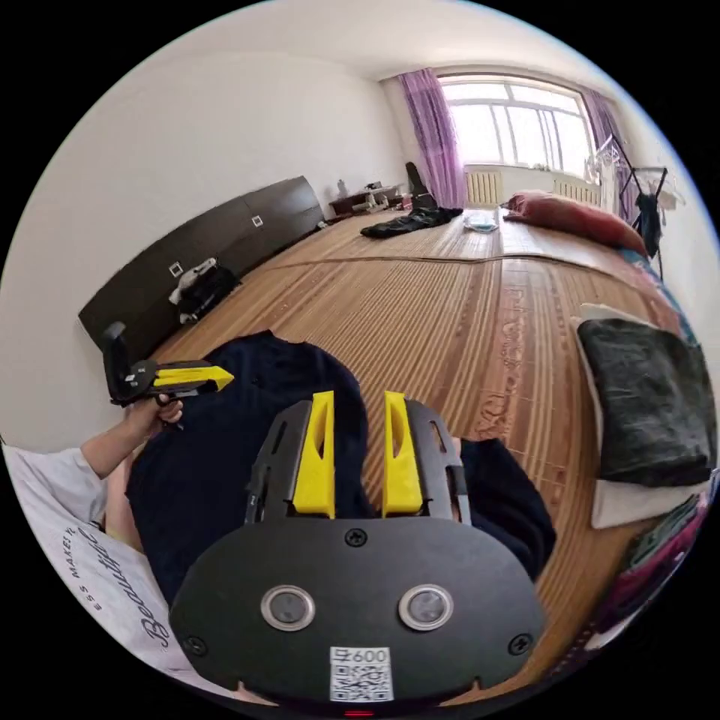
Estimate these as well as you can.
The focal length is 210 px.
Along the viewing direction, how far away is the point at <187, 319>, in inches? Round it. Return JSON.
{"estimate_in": 38}
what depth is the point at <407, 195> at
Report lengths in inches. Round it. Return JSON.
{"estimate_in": 90}
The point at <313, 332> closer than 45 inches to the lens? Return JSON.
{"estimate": true}
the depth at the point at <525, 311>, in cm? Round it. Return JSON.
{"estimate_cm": 34}
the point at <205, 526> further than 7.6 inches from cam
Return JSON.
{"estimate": true}
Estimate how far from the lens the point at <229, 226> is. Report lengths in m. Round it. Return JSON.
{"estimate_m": 1.33}
